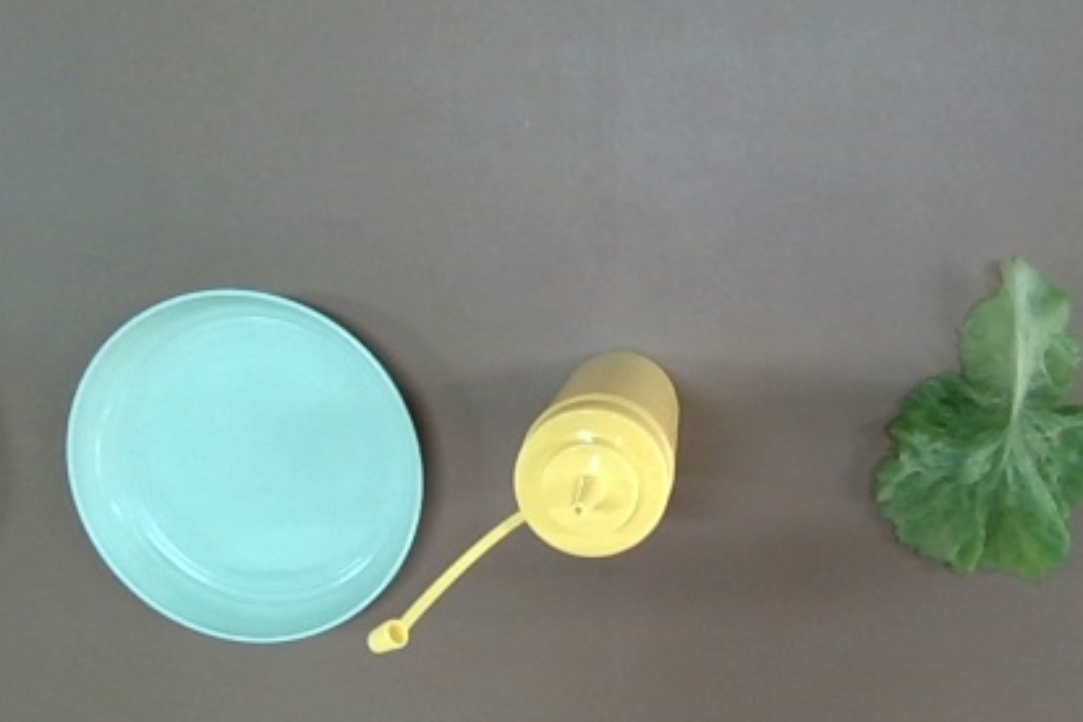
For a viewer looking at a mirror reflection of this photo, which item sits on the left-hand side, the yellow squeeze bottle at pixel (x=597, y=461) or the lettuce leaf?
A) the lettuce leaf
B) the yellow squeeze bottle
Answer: A
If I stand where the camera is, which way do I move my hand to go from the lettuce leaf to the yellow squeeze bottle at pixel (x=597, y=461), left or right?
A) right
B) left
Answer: B
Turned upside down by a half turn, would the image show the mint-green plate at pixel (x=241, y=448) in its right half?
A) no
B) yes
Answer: B
